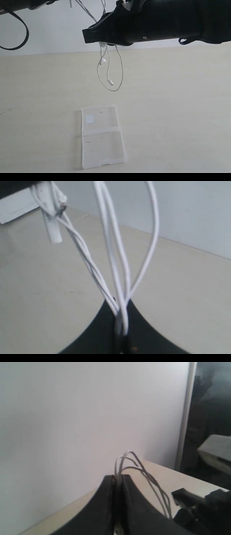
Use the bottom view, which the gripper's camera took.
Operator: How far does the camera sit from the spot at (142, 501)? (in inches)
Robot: 3.3 inches
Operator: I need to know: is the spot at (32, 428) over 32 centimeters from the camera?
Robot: yes
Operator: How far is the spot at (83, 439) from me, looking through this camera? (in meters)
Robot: 0.625 meters
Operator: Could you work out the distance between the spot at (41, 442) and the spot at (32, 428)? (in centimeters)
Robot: 5.1 centimeters
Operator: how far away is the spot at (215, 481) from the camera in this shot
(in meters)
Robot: 2.272 meters
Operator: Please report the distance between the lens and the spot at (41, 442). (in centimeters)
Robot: 50.8 centimeters
